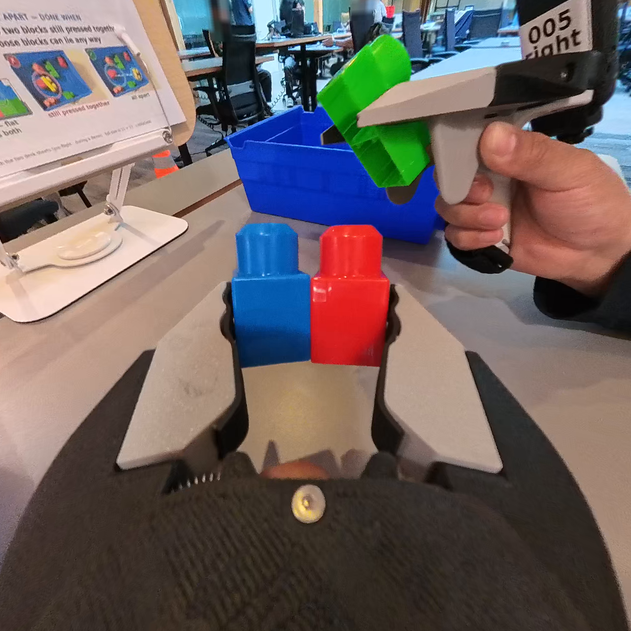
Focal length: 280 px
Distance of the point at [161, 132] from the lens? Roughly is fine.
Looks like 29 centimeters.
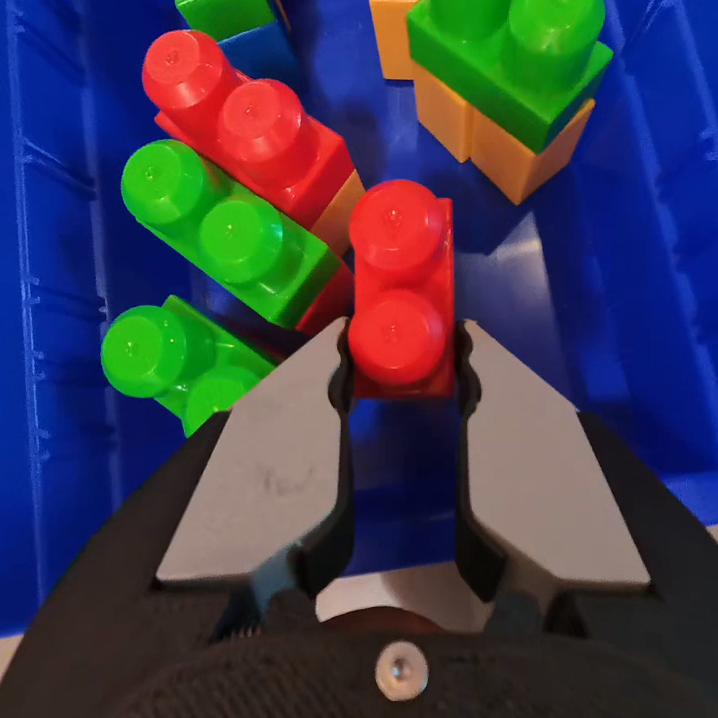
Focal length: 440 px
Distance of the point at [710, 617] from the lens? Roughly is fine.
Looks like 5 centimeters.
